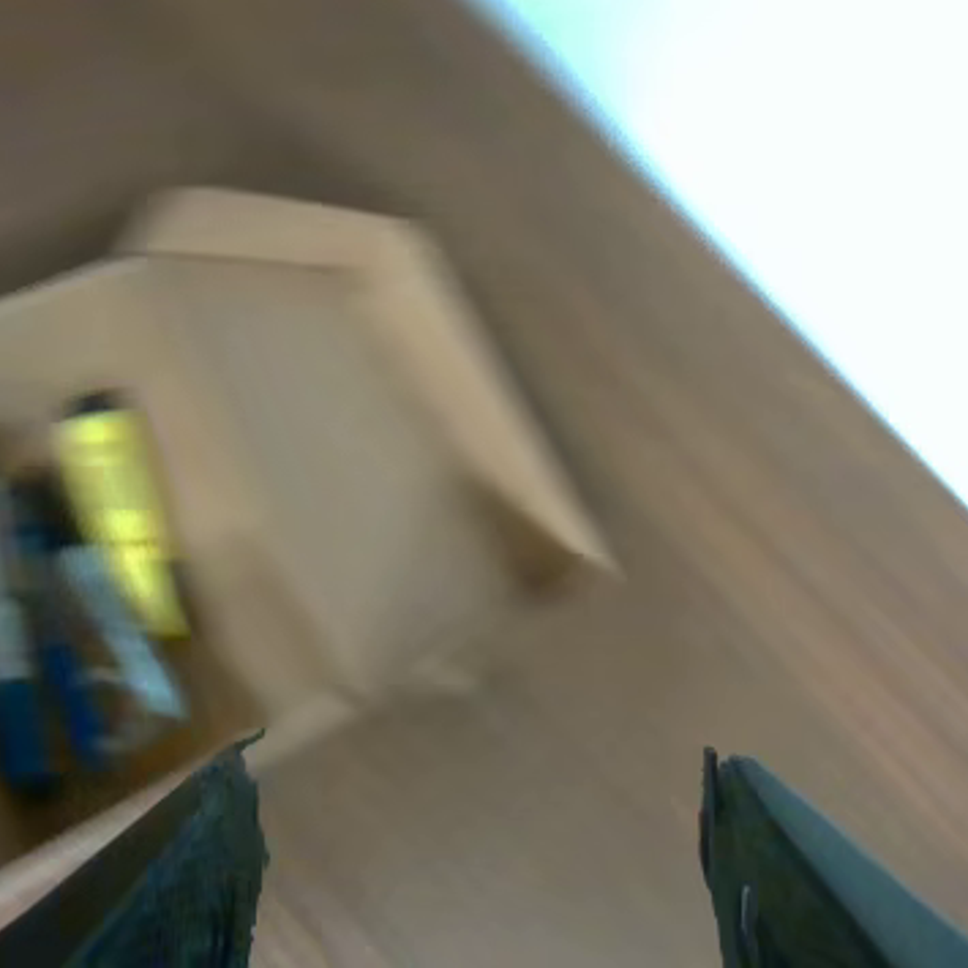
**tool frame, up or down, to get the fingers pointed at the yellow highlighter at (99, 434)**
down

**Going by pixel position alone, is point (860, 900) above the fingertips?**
no

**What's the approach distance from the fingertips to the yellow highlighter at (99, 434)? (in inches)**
~11.9 inches

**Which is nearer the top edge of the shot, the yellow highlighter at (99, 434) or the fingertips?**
the yellow highlighter at (99, 434)

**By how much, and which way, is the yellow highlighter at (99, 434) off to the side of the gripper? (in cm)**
18.1 centimeters left

